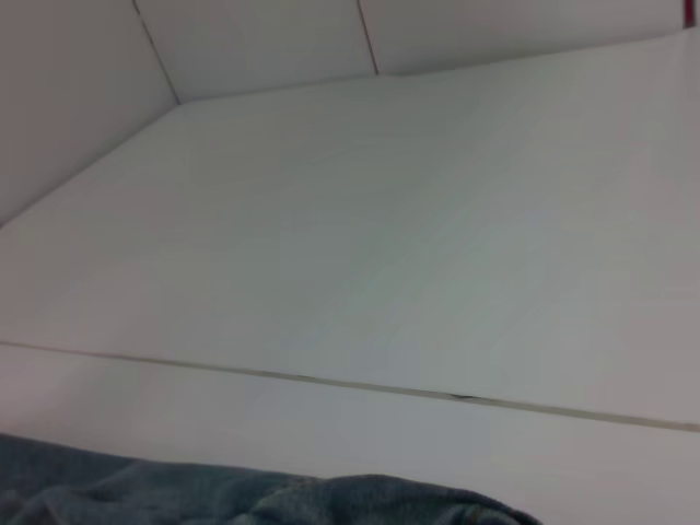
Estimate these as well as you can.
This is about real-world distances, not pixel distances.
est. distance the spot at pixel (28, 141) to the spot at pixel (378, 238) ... 593 millimeters.
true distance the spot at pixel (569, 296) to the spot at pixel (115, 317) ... 380 millimeters.
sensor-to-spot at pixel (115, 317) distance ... 579 millimeters.
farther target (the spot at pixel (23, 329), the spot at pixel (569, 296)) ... The spot at pixel (23, 329).
